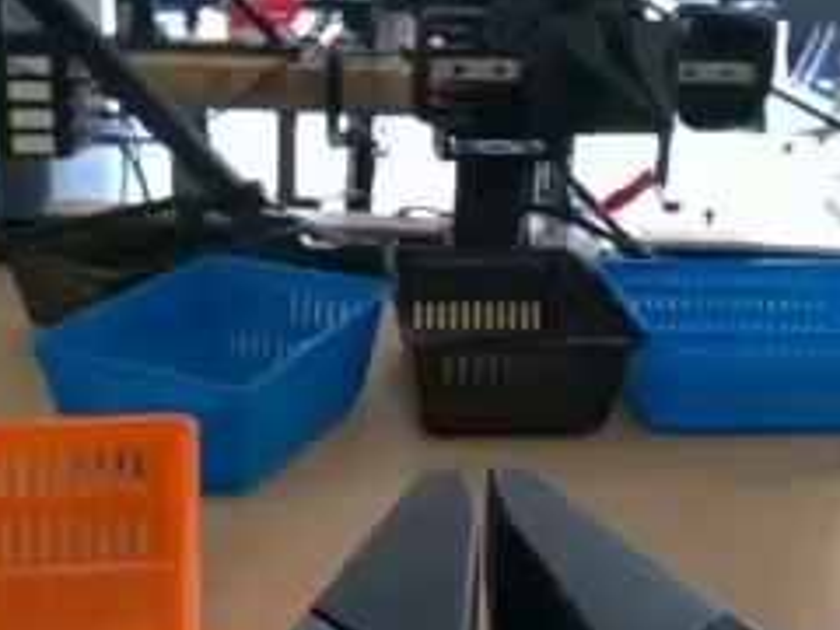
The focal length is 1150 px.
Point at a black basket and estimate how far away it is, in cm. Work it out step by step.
Pixel: (495, 393)
Edge pixels: (407, 341), (638, 341)
Size in the image = 638 - 407 = 231 px
True size ~ 10.5 cm
Distance = focal length * true size / size in the image = 1150 * 10.5 / 231 = 52.3 cm
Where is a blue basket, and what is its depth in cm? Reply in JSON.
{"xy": [232, 344], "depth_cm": 60.0}
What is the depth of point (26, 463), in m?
0.406
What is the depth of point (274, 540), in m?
0.442
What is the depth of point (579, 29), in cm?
52.6
